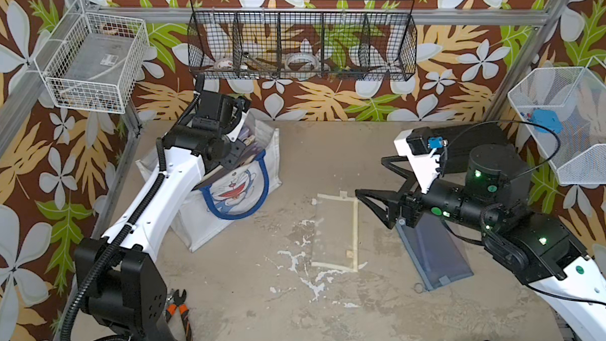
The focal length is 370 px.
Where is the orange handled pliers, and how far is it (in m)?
(178, 297), 0.872 m
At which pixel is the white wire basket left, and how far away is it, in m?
(96, 57), 0.881 m
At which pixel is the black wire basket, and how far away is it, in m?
(238, 37), 0.986 m
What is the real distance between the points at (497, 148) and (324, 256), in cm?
55.6
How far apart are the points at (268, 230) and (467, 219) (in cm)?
57.0
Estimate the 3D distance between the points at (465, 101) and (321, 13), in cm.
58.0
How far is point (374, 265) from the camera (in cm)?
92.7
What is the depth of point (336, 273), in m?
0.916
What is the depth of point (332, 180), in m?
1.094
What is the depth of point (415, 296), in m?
0.878
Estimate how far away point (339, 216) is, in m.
1.012
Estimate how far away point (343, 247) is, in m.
0.957
